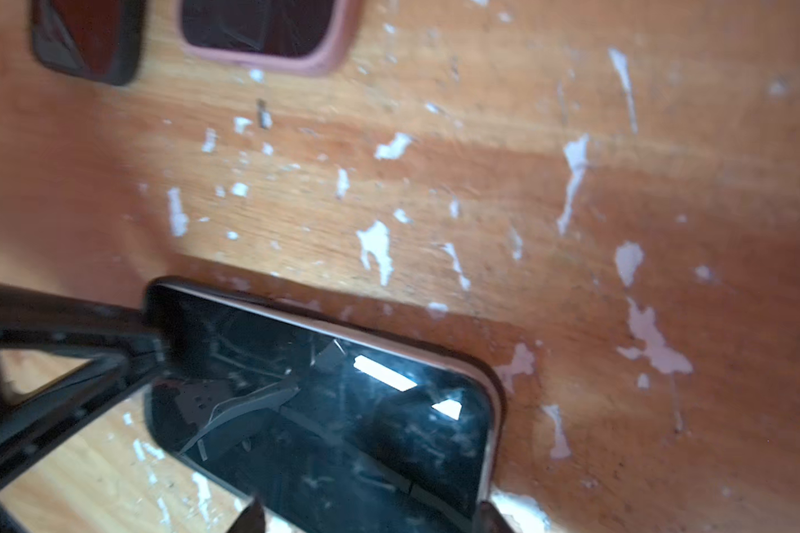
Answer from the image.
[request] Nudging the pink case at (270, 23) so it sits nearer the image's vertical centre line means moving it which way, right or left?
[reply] right
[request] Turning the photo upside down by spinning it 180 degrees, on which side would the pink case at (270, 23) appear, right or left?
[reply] right
